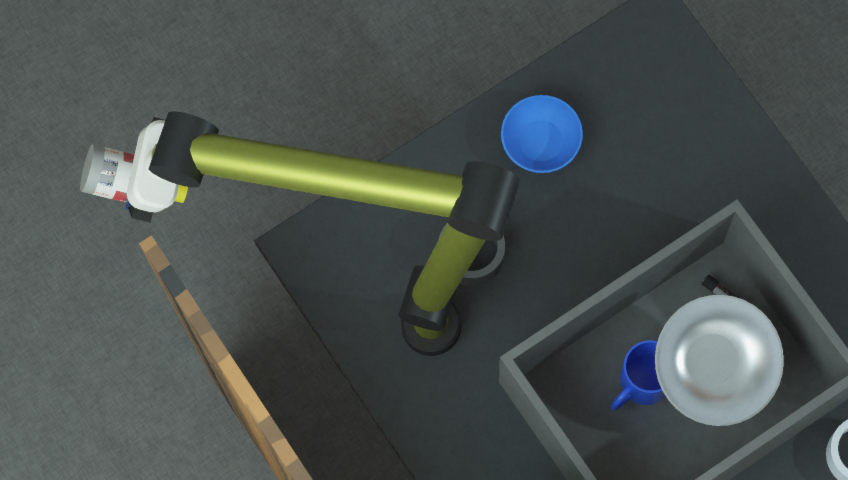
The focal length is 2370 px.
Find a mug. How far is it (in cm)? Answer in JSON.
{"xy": [639, 377], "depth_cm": 340.6}
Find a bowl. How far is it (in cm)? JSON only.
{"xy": [541, 134], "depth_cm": 350.9}
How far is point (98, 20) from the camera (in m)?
4.236
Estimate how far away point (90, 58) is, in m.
4.218
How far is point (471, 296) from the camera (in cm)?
345.1
